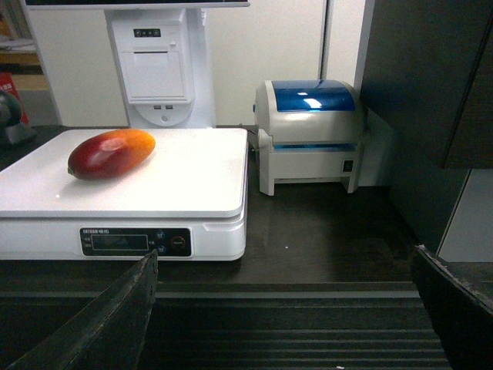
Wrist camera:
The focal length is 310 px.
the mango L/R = Left.
